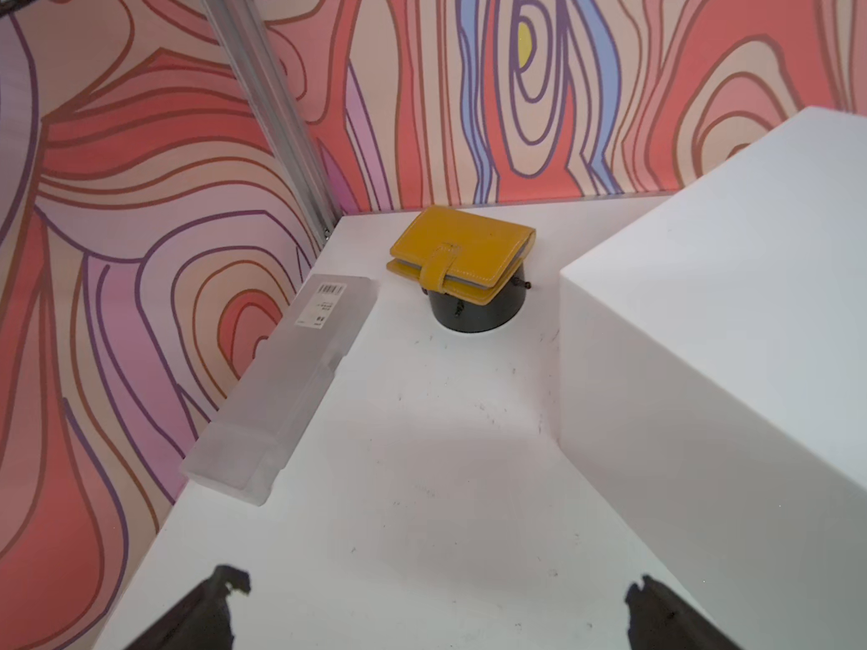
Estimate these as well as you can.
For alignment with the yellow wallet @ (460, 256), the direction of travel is right.
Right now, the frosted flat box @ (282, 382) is 0.29 m from the gripper tips.
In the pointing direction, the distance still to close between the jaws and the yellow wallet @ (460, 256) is 0.27 m.
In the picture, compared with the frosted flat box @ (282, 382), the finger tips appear lower.
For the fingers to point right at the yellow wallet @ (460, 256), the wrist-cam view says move up.
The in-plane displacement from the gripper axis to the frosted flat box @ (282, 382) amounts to 0.12 m to the left and 0.08 m down.
